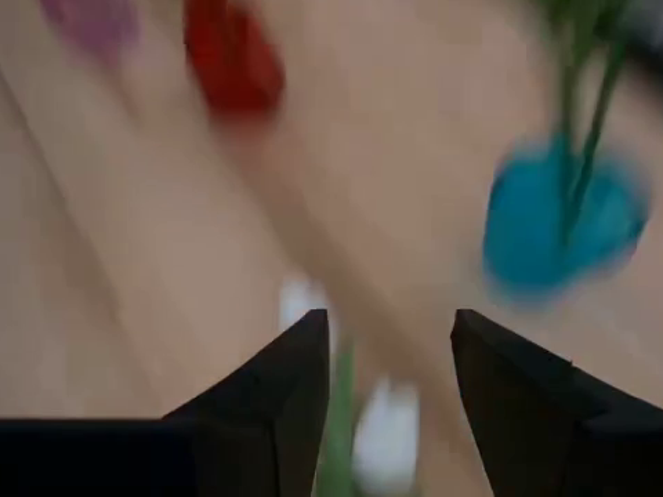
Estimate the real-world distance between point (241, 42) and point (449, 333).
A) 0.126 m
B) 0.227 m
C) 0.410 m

B

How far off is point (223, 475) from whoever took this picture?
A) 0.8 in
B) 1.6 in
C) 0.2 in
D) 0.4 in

B

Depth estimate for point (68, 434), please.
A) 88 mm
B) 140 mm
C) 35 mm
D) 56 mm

C

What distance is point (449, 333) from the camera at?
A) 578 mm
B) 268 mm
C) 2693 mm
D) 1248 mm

B

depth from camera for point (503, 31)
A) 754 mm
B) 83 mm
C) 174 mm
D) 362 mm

D

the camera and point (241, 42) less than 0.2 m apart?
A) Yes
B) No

B

